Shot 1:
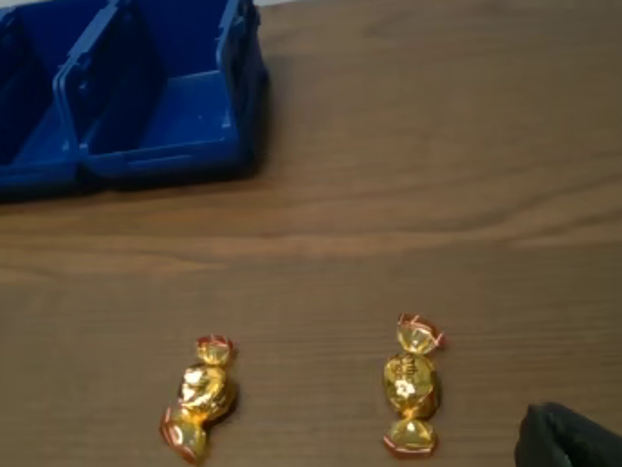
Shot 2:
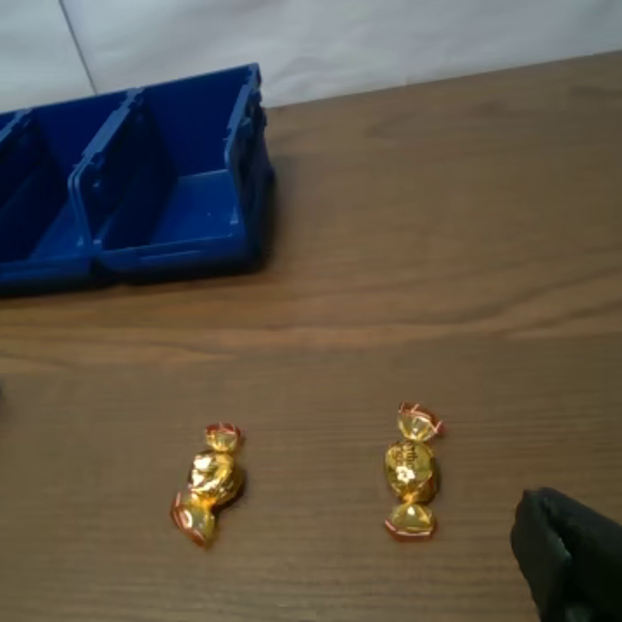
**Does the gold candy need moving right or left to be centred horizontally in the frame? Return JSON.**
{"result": "right"}

